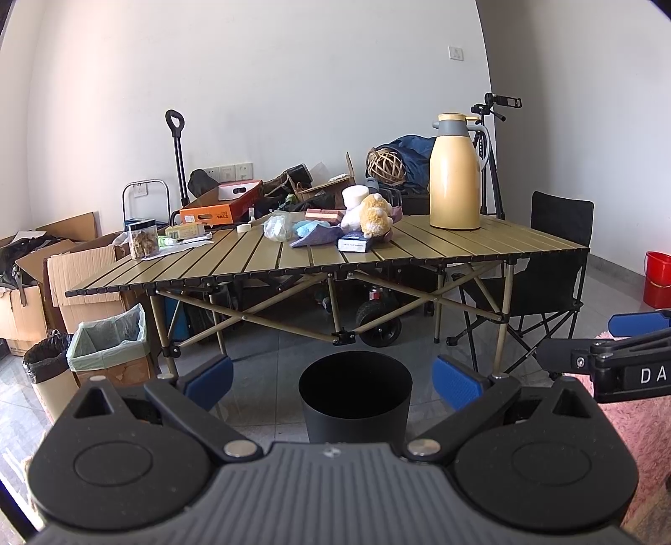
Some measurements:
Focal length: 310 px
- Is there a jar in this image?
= yes
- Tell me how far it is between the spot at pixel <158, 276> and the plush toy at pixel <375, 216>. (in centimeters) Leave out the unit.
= 43.1
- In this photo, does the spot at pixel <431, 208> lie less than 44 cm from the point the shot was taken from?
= no
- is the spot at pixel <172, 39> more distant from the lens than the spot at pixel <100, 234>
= no
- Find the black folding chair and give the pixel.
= <554, 268>
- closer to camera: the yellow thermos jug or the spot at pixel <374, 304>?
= yellow thermos jug
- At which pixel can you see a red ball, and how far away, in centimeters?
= no red ball in view
